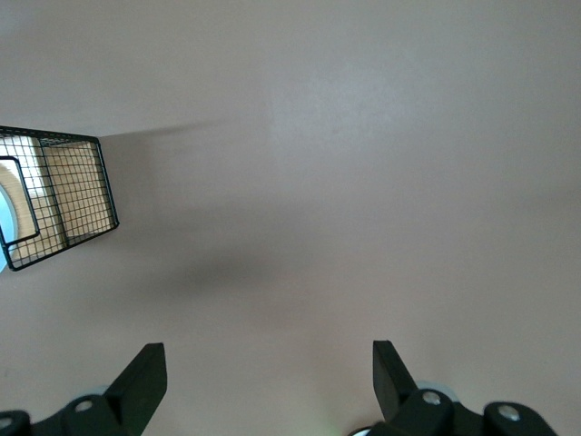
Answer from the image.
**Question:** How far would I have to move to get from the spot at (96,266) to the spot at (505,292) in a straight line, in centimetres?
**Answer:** approx. 75.2cm

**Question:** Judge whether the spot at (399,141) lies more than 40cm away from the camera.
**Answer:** yes

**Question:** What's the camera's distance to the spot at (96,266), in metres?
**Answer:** approx. 0.628m

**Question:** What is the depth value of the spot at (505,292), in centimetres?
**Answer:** approx. 65.1cm

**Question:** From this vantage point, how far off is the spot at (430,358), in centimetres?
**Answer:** approx. 67.4cm

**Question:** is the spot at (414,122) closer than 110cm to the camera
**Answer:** yes

